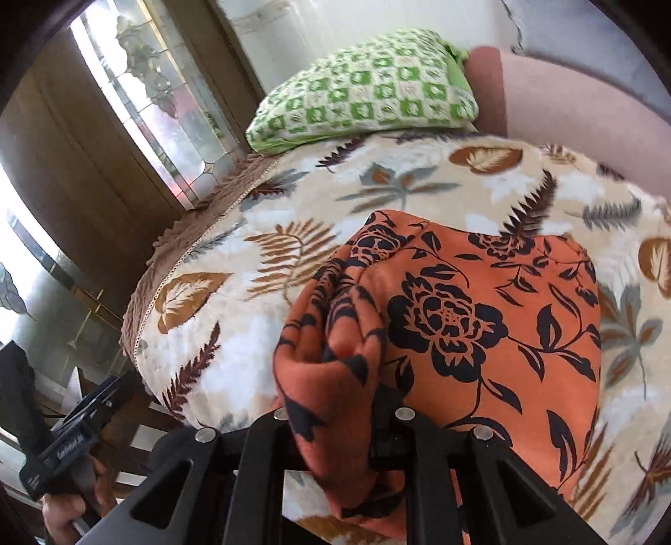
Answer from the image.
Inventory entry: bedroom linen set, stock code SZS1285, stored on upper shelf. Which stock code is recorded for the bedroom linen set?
SZS1285
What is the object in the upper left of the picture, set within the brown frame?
A decorative leaded glass panel.
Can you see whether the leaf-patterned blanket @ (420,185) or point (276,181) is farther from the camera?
Point (276,181).
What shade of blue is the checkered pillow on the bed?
It is green and white, not blue.
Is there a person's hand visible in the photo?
Yes, part of a person's hand is visible.
